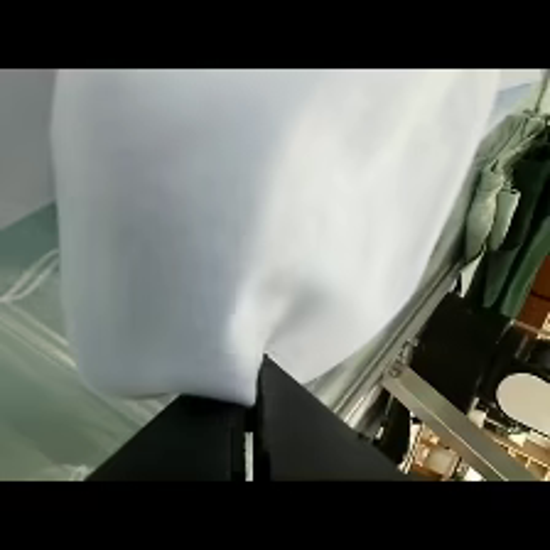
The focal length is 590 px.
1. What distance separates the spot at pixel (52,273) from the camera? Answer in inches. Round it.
About 7 inches.
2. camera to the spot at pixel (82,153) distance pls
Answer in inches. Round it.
About 6 inches.
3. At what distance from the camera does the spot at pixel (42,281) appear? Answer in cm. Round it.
About 17 centimetres.
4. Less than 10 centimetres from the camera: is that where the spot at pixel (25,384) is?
No.
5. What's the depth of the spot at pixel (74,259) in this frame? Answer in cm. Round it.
About 17 centimetres.
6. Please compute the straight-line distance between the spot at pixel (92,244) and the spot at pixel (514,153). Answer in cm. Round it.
About 58 centimetres.
